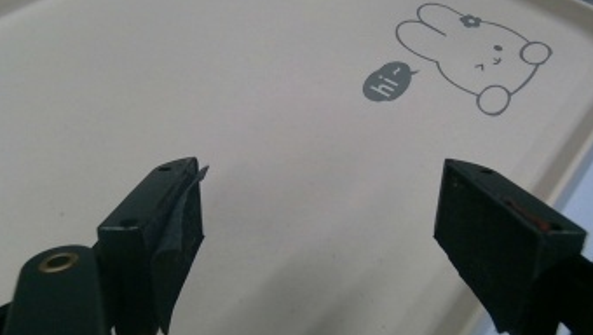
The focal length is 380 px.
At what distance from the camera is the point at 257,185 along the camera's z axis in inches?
6.02

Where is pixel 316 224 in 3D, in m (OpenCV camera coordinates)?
(0.008, 0.022, 0.146)

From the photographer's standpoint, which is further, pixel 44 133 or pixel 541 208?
pixel 44 133

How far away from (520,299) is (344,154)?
0.321 ft

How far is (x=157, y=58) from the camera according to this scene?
0.613ft

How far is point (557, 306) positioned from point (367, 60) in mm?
146

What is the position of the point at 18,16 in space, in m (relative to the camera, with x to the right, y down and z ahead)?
(-0.151, -0.082, 0.197)

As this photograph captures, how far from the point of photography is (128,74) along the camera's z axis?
0.591ft

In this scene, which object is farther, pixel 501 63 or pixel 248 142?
pixel 501 63

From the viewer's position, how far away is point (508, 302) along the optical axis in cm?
7.6

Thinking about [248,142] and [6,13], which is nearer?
[248,142]

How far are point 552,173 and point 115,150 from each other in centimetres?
18.4

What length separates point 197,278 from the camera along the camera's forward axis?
132 mm

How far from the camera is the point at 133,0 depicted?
20.9cm

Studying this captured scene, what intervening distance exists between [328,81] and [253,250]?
0.301 feet

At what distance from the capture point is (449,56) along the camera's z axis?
0.649 ft

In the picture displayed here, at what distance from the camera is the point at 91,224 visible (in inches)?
5.51

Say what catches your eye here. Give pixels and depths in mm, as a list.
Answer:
- tray (175, 61): 186 mm
